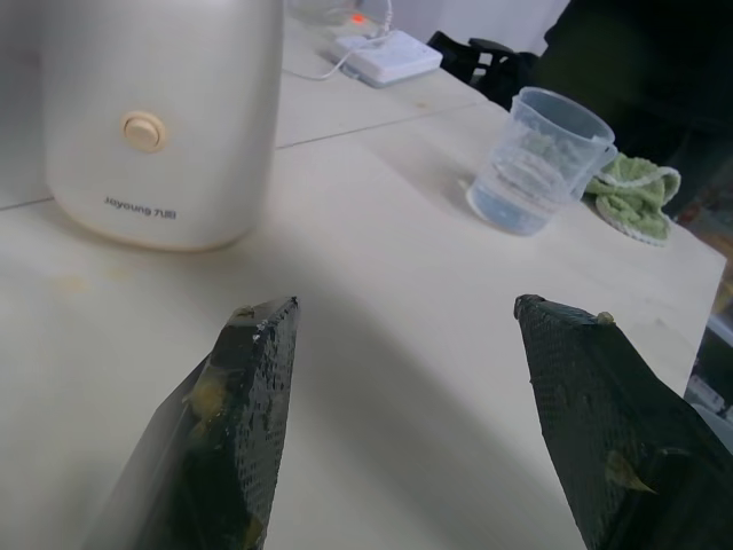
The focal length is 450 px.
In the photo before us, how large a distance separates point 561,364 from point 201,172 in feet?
0.733

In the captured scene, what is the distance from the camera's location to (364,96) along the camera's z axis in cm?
55.1

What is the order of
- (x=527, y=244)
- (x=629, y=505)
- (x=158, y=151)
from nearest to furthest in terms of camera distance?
(x=629, y=505), (x=158, y=151), (x=527, y=244)

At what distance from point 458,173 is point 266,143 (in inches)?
10.68

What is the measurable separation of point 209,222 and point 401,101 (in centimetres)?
38.6

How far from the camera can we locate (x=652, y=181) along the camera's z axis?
0.548 metres

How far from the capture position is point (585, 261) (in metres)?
0.451

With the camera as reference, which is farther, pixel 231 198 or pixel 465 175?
pixel 465 175

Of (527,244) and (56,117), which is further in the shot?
(527,244)

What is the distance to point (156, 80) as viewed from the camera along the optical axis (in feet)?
0.711

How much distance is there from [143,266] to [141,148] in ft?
0.230

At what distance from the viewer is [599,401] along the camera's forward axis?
0.068 m

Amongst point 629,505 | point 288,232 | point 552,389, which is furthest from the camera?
point 288,232

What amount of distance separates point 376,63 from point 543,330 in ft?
1.827

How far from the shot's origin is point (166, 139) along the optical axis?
0.765ft

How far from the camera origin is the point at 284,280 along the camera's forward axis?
295 millimetres

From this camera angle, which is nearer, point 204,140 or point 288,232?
point 204,140

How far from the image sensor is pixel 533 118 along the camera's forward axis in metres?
0.365

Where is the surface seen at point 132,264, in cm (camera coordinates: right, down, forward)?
(-13.7, -0.6, 26.5)

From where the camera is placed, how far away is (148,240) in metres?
0.268

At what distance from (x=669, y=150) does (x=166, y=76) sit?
684 millimetres

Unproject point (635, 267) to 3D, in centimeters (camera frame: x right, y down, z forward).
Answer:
(28.8, -0.7, 48.0)

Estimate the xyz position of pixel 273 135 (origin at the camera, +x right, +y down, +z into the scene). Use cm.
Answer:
(-5.7, -8.6, 28.2)
